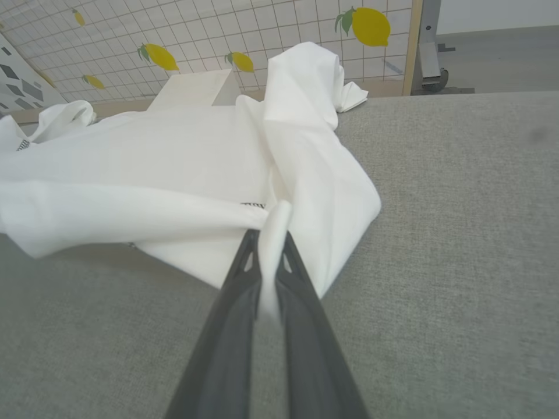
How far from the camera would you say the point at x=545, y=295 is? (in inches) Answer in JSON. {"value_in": 5.9}
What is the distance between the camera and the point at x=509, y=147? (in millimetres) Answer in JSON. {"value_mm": 205}
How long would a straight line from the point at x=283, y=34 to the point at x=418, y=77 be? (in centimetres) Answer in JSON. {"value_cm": 32.8}
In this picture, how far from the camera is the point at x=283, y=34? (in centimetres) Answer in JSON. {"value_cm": 66.0}
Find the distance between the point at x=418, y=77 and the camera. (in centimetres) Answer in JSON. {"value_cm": 68.3}
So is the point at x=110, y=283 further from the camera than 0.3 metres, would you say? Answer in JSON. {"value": false}
